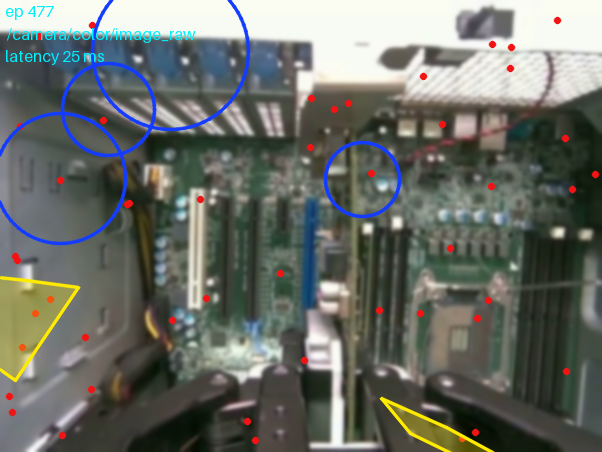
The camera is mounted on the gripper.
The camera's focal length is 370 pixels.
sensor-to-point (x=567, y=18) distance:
4.8 in
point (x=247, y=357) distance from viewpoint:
11.0 in
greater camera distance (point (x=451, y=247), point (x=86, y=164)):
point (x=451, y=247)
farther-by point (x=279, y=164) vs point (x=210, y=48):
4.9 in
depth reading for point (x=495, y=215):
10.6 in
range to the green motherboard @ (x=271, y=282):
10.9 in
